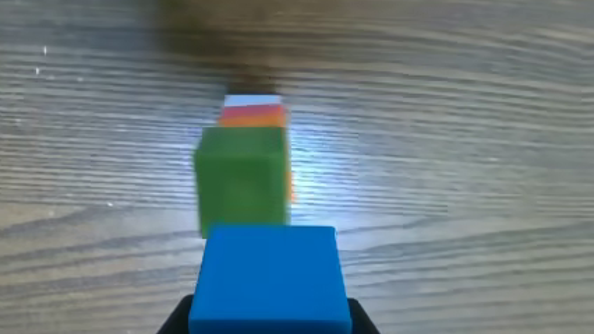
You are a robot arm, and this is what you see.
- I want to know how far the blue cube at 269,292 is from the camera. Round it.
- The camera is 3 in from the blue cube at 269,292.
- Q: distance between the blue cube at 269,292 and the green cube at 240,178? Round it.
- My estimate is 2 in.
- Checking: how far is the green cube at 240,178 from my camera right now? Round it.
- Looks like 5 in.
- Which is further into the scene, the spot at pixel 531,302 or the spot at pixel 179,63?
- The spot at pixel 531,302, I'd say.
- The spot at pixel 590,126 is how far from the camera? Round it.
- Approximately 9 in.
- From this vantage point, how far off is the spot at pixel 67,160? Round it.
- 9 in, roughly.
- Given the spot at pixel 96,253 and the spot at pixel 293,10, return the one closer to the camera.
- That's the spot at pixel 293,10.
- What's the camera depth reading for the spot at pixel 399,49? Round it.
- It's 9 in away.
